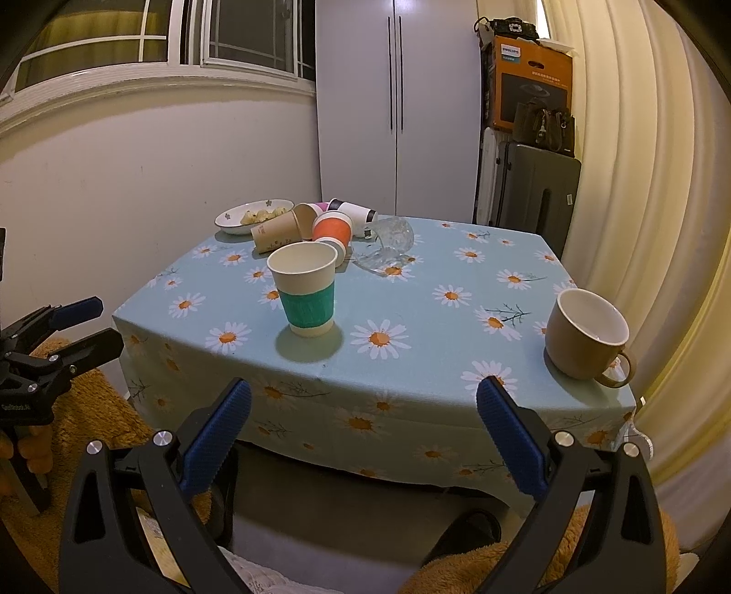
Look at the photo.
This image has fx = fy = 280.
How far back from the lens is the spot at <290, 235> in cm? 49.4 cm
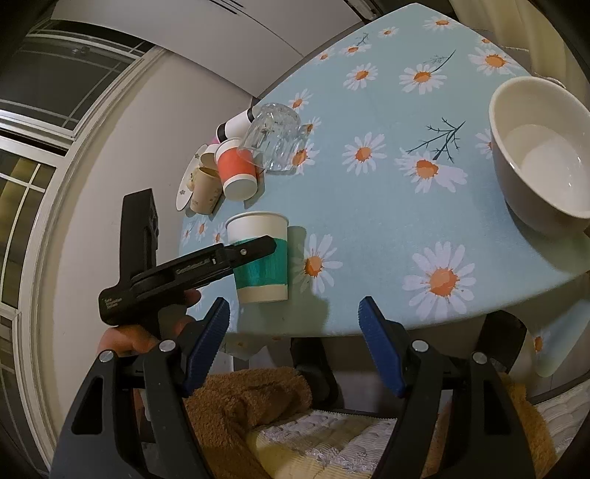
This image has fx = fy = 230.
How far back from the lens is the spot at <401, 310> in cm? 16.2 cm
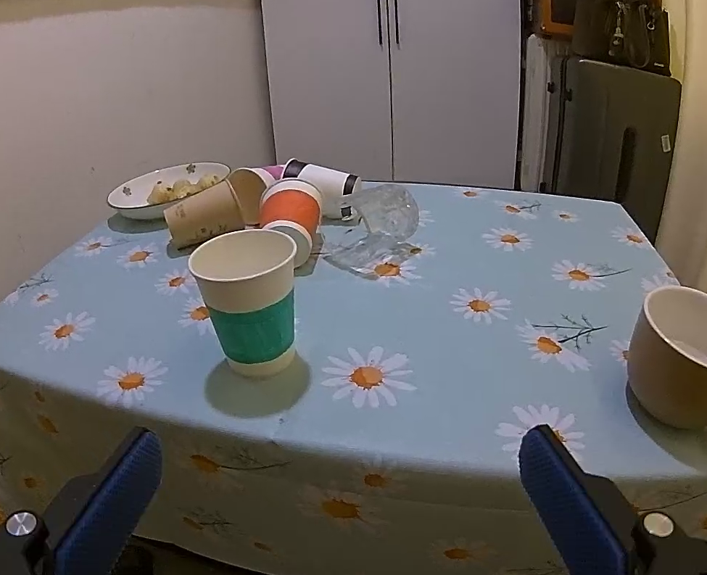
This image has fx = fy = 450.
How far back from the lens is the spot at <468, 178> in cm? 174.3 cm
